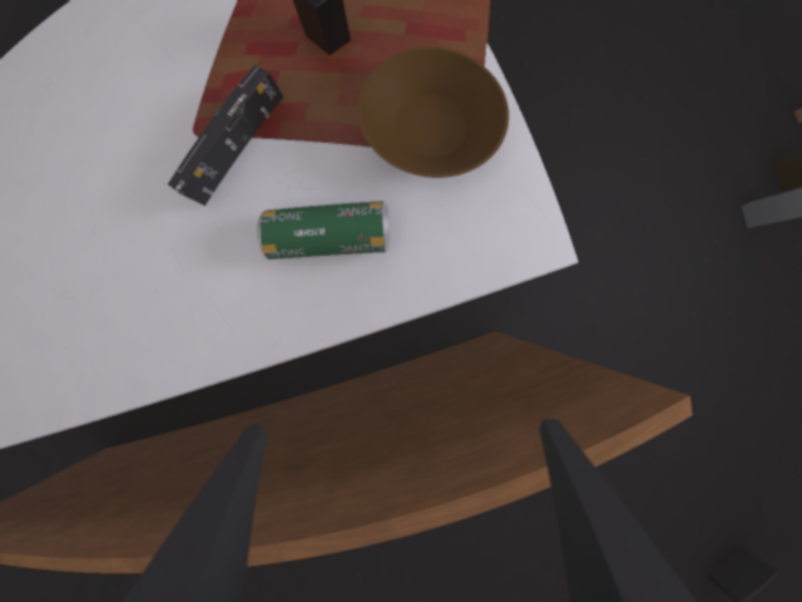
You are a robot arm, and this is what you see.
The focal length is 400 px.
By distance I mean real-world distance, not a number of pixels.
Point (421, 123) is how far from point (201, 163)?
Around 247 mm.

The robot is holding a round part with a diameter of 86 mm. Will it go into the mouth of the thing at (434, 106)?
Yes.

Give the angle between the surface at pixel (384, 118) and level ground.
Around 51 deg.

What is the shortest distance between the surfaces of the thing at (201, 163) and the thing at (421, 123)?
Around 104 mm.

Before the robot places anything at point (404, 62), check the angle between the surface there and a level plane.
Around 54 deg.

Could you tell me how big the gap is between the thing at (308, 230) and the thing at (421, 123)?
Around 36 mm.

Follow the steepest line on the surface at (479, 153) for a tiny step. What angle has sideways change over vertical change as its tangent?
Around 38 deg.

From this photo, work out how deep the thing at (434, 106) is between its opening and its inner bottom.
Around 45 mm.

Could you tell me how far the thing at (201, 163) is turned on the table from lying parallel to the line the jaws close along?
Around 55 deg.

